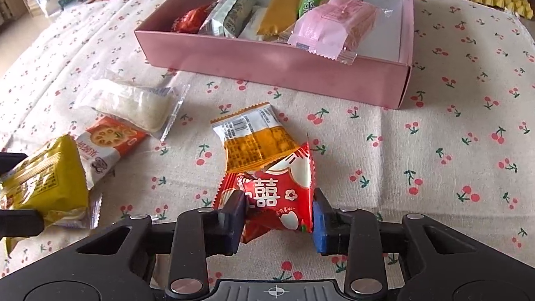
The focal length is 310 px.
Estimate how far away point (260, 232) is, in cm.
12.7
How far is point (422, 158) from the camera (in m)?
0.198
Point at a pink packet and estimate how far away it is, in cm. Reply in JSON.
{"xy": [332, 31], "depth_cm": 19.5}
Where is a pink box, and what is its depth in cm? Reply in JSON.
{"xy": [378, 79], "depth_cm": 21.5}
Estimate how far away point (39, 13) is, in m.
1.521
